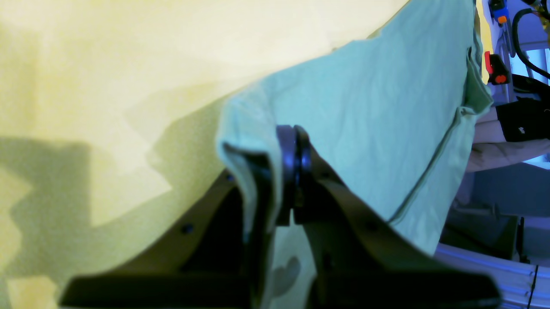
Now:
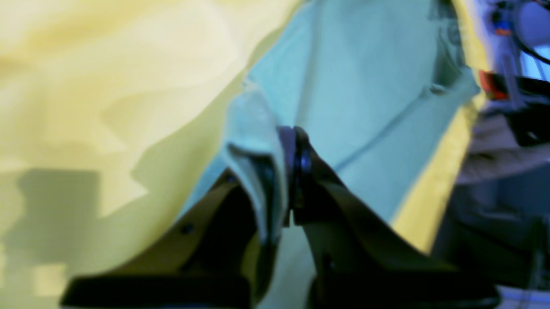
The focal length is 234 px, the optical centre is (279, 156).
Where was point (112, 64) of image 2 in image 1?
out of view
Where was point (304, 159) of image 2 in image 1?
on the gripper
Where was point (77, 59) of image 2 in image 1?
out of view
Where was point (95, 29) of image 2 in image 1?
out of view
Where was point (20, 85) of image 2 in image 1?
out of view
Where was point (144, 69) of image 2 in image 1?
out of view
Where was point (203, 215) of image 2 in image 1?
on the gripper
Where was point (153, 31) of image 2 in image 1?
out of view
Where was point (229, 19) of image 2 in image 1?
out of view
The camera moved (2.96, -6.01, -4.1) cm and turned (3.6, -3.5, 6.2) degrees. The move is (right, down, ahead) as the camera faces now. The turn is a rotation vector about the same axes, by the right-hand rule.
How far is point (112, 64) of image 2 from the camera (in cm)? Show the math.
Match in image 1: out of view, so can't triangulate
Depth by eye ≈ 12.7 cm
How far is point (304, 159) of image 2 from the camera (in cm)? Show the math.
Match in image 1: it moves with the camera, so can't triangulate
Depth by eye ≈ 10.0 cm
